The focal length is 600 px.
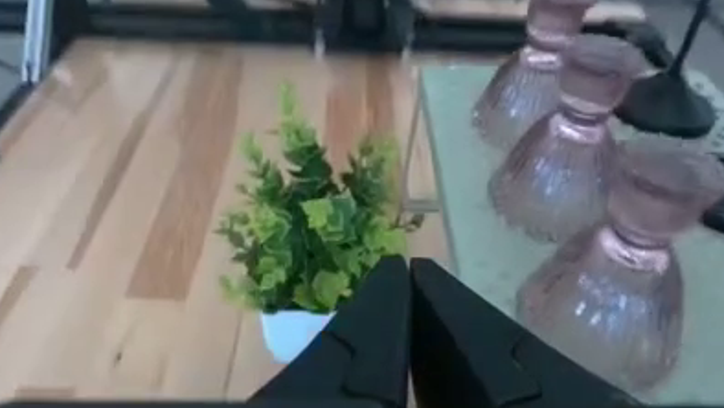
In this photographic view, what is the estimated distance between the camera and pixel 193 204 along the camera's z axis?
497mm

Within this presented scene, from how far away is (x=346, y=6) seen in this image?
69.5 centimetres

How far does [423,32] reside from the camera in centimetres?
72.7

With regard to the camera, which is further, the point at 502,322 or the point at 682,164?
the point at 682,164

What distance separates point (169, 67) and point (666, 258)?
573mm

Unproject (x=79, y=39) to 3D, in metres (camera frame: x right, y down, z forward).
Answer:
(-0.337, -0.196, 0.695)

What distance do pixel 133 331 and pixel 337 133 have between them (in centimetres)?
27.0

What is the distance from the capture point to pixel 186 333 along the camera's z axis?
40.3 cm

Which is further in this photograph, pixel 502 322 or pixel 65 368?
pixel 65 368

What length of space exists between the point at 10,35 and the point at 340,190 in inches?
23.47

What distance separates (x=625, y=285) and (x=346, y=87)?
0.461 metres

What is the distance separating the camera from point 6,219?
47.4 cm

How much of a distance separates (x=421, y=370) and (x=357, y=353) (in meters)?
0.024

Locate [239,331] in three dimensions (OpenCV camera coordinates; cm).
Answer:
(-8.3, 8.7, 40.7)

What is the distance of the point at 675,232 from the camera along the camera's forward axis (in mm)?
210

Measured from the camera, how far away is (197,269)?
0.445m

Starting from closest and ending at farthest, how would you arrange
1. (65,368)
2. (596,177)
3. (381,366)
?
(381,366) → (596,177) → (65,368)

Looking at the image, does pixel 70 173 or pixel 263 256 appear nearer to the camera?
pixel 263 256

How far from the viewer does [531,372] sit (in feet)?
0.215

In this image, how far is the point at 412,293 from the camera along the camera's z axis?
89 mm

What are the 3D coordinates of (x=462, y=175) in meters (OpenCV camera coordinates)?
(0.056, -0.016, 0.333)

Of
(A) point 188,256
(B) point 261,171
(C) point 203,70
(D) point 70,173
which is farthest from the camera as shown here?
(C) point 203,70

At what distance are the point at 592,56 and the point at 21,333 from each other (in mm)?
388
